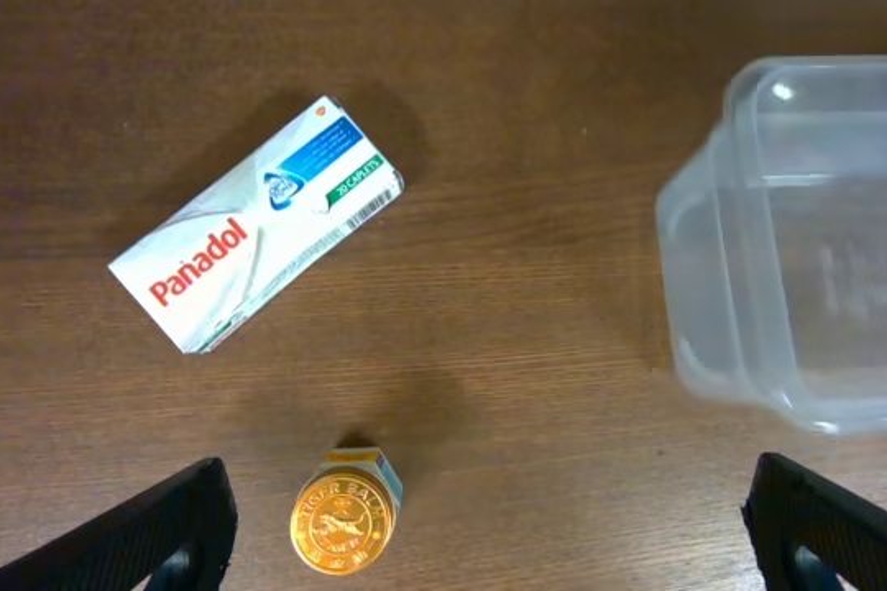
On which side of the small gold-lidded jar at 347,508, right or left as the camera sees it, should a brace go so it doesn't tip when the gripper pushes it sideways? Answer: left
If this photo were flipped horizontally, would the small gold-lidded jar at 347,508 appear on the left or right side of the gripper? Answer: right
